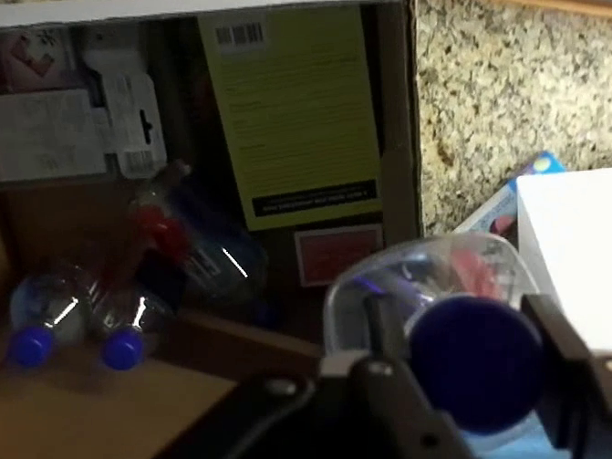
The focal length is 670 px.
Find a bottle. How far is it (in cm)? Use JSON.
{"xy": [139, 306], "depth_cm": 58.7}
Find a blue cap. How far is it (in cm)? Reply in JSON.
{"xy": [33, 342], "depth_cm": 54.0}
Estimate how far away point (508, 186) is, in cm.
68.2
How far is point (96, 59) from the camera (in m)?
0.566
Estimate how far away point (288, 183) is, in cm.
64.0
